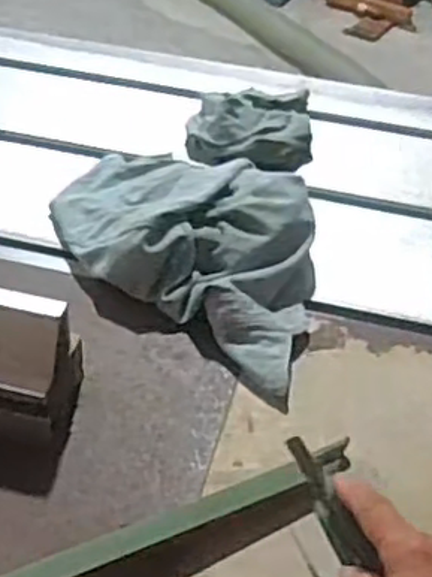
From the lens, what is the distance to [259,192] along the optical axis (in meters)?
0.742

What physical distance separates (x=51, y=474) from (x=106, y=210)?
26.7 centimetres

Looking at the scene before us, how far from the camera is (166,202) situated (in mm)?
736

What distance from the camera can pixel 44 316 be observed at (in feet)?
1.879

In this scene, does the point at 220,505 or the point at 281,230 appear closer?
the point at 220,505

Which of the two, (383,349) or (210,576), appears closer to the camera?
(210,576)

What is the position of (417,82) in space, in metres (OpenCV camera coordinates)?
(0.540, -0.551, 2.303)

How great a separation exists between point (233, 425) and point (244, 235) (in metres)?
0.160

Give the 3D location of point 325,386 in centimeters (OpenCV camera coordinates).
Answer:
(8.3, 7.5, 66.2)

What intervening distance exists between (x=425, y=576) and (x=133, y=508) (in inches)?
8.40

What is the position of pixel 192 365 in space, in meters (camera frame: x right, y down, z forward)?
(-0.018, 0.059, 0.666)

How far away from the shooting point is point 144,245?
69.6cm

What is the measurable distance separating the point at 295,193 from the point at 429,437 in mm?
234

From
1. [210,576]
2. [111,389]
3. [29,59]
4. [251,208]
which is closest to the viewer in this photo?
[210,576]

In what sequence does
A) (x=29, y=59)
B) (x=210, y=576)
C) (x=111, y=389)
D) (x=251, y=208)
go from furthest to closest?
(x=29, y=59) → (x=251, y=208) → (x=111, y=389) → (x=210, y=576)

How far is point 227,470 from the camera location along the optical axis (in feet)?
1.971

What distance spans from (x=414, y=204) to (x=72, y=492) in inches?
17.58

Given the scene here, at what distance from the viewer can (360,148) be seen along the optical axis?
925mm

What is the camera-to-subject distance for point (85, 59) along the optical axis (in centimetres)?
103.7

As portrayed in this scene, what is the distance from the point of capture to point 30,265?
74.9 centimetres

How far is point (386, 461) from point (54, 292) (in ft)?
1.001

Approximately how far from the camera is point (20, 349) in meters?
0.571

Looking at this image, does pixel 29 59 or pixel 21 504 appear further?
pixel 29 59
